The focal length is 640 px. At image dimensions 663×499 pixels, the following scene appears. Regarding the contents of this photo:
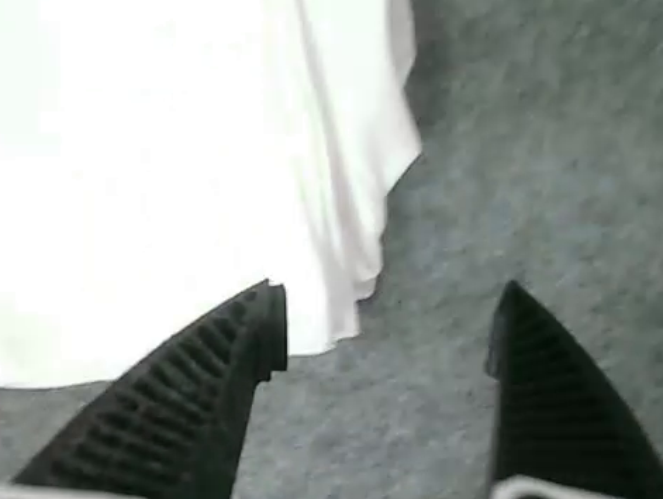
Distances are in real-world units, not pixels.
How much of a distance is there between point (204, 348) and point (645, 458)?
2.66 inches

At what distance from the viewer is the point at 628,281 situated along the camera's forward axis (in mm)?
184

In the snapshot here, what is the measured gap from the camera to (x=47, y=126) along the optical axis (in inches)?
7.10

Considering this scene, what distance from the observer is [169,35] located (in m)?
0.170

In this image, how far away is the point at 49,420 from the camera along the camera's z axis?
218 mm

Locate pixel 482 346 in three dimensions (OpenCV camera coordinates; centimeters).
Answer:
(4.5, 2.9, 19.5)

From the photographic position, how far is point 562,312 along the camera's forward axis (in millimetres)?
189

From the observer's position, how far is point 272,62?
170 millimetres

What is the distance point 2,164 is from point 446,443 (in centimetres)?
16.0

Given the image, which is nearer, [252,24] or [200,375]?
[200,375]

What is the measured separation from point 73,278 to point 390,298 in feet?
0.319

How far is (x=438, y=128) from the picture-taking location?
173mm

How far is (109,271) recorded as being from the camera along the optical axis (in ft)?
0.640

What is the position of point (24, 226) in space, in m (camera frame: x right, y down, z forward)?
(-0.092, -0.007, 0.192)

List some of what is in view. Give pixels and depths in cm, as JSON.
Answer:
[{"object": "white shirt", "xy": [79, 140], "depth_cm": 18.1}]

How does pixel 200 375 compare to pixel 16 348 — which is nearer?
pixel 200 375

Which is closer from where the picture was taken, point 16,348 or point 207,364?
point 207,364
